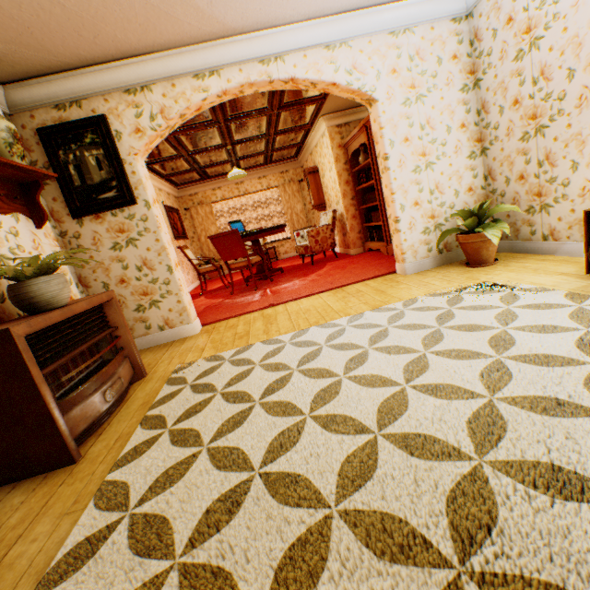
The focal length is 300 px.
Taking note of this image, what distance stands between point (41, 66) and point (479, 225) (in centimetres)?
512

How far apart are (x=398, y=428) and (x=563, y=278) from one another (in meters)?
2.45

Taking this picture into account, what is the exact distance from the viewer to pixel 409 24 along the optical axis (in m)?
3.53

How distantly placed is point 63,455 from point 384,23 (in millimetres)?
5143

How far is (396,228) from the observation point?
13.4ft

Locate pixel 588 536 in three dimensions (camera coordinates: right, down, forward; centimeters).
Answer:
(81, 67, 81)

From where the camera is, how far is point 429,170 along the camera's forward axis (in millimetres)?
3934

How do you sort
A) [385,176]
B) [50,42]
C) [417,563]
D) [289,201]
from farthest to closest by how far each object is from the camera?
[289,201] > [385,176] > [50,42] > [417,563]

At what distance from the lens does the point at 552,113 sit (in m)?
2.98

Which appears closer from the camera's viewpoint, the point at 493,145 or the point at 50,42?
the point at 50,42

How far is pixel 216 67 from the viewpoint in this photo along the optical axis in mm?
3373

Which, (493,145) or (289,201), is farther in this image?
(289,201)

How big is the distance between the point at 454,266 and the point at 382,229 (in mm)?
2723

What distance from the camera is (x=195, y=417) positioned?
1937 millimetres

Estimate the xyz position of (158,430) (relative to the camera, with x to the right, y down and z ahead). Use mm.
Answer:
(-883, 871, 1903)

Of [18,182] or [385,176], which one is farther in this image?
[385,176]

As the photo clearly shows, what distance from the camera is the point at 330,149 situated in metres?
6.83

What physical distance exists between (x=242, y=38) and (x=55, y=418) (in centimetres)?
399

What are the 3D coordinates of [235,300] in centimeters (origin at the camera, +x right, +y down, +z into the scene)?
(-111, 9, 552)

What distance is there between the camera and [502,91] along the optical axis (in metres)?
3.44

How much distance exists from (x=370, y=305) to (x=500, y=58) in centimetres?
319

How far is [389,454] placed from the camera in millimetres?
1235

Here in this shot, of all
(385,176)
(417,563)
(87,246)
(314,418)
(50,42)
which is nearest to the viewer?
(417,563)
